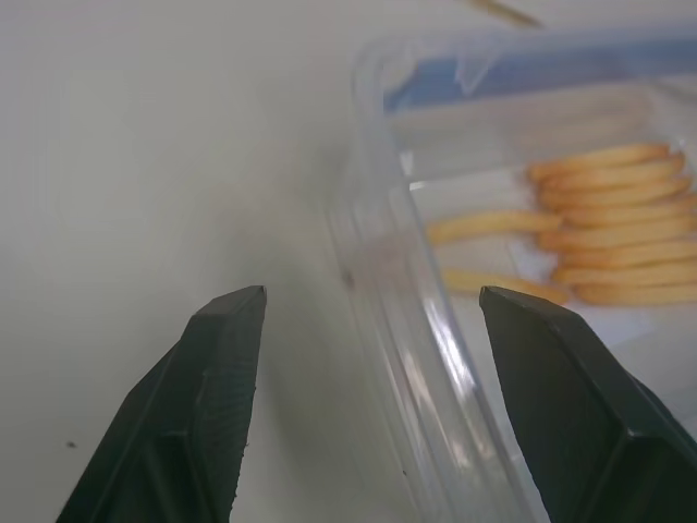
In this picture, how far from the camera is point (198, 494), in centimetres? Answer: The camera is 6.2 centimetres from point (198, 494).
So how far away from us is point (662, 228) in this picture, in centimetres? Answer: Its depth is about 15.9 centimetres.
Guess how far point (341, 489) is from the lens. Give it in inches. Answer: Around 4.5 inches.
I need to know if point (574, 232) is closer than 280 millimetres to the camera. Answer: yep
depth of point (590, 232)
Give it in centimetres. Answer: Maybe 15.6 centimetres.
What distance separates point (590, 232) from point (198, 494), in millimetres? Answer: 152 millimetres or so.
